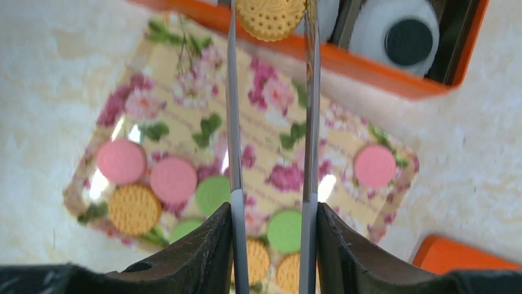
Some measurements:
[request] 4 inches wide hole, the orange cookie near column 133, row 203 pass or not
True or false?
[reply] True
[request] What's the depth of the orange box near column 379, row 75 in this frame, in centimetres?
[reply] 25.9 centimetres
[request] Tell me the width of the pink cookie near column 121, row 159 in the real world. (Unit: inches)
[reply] 1.8 inches
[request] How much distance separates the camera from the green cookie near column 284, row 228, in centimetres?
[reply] 30.0 centimetres
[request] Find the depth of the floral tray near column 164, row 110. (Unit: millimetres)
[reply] 285 millimetres
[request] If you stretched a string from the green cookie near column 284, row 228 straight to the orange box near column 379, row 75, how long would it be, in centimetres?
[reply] 16.9 centimetres
